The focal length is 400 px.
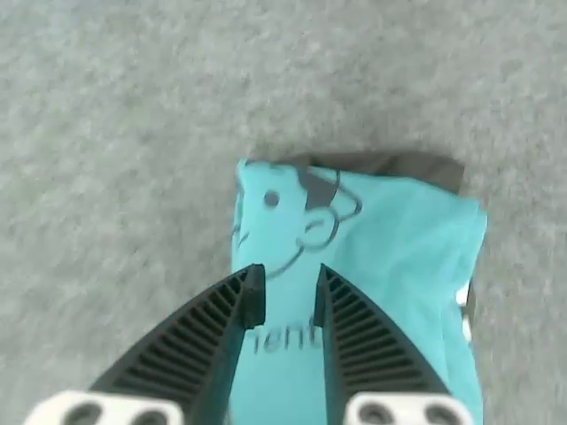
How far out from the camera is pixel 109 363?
25.1 cm

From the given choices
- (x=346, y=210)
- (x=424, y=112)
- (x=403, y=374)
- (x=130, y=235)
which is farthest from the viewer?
(x=424, y=112)

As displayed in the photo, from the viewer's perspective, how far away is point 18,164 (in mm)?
252

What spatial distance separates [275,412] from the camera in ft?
0.718

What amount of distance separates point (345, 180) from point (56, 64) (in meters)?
0.201

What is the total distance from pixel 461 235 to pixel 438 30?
0.527ft

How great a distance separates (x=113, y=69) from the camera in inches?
10.39

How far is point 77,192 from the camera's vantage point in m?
0.255

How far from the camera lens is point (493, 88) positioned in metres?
0.298

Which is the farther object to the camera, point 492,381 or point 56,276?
point 492,381

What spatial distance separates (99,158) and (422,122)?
222mm

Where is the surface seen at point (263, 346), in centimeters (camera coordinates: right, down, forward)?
(-1.6, 7.3, 21.9)

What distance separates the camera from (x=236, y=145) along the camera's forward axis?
270 mm

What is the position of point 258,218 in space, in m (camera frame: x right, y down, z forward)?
(-0.019, 0.003, 0.226)

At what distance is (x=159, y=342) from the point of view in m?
0.094

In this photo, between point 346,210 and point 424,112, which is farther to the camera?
point 424,112

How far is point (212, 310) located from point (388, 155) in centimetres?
19.6

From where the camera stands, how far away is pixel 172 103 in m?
0.267

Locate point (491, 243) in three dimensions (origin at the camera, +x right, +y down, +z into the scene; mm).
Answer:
(143, 22, 288)

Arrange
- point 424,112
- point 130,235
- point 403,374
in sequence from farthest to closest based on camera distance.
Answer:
point 424,112
point 130,235
point 403,374

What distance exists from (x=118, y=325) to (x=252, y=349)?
95 millimetres

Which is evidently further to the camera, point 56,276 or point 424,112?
point 424,112

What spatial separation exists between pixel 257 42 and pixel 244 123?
5.8 centimetres
